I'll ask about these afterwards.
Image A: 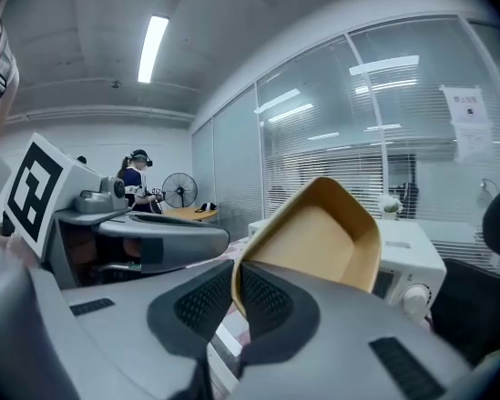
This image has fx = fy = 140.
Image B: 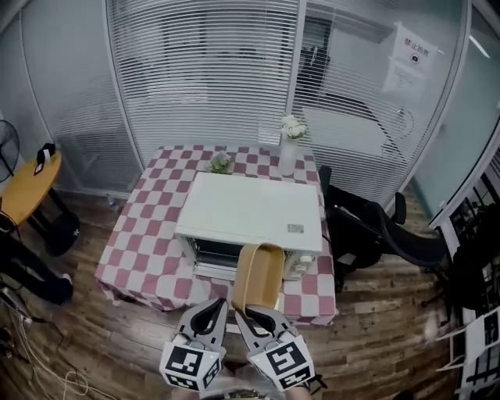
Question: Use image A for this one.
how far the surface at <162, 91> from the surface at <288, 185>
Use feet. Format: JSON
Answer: {"answer_ft": 10.5}

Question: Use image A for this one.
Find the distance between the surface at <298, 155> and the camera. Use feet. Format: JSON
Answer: {"answer_ft": 3.7}

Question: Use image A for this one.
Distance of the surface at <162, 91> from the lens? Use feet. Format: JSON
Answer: {"answer_ft": 6.8}

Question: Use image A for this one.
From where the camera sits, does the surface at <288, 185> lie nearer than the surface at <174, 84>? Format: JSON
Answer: {"answer": true}

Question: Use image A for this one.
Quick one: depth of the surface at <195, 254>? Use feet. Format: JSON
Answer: {"answer_ft": 0.3}

